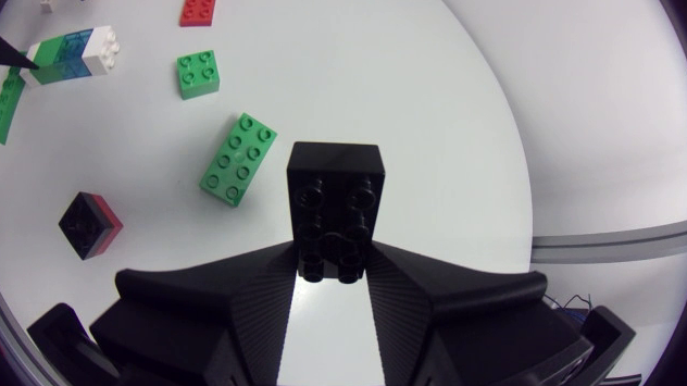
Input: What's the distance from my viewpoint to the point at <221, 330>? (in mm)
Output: 35
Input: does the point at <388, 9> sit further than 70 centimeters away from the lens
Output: Nope.
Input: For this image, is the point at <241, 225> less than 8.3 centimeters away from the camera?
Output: Nope.
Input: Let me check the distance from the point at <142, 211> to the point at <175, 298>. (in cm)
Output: 15.5
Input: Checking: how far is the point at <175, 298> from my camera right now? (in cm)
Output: 3.5
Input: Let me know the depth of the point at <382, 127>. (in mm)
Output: 254
